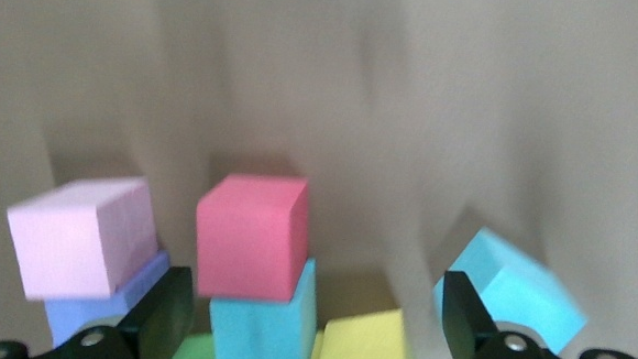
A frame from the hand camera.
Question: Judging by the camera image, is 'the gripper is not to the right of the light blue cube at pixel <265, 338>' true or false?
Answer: False.

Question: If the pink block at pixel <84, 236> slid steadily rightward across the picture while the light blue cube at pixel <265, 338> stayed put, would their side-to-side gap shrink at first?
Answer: Yes.

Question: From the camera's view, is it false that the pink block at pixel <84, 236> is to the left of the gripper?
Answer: No.

